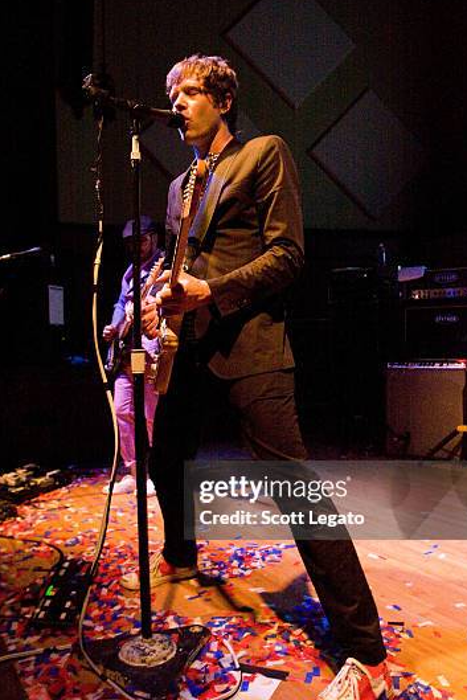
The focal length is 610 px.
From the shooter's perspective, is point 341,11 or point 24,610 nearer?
point 24,610

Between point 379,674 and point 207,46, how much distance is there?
628 cm

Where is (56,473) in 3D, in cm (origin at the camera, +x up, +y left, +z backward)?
(-91, 131, -451)

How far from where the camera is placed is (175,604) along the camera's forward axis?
2252mm

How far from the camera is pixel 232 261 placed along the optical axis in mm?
1817

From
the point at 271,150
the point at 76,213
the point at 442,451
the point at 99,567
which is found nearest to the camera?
the point at 271,150

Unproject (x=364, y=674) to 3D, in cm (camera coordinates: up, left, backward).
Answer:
(-82, -33, -152)

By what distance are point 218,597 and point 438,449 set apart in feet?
9.33

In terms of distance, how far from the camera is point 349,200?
6.80 meters

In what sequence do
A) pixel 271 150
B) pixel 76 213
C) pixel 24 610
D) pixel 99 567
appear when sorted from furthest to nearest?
pixel 76 213
pixel 99 567
pixel 24 610
pixel 271 150

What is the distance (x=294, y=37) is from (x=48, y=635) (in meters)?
6.47

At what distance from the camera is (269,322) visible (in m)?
1.74

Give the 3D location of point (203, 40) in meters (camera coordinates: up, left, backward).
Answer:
(3.17, 0.31, -6.36)

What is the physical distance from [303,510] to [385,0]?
7.17m

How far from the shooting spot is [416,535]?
3.04 meters

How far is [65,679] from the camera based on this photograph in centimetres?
176

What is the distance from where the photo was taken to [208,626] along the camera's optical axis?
6.78 ft

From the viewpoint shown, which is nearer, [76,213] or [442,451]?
[442,451]

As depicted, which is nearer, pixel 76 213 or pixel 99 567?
pixel 99 567

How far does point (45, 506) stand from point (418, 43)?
6.45m

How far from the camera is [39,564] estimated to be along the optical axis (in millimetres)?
2812

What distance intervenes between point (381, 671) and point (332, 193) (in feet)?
19.1

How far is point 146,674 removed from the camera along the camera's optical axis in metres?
1.70
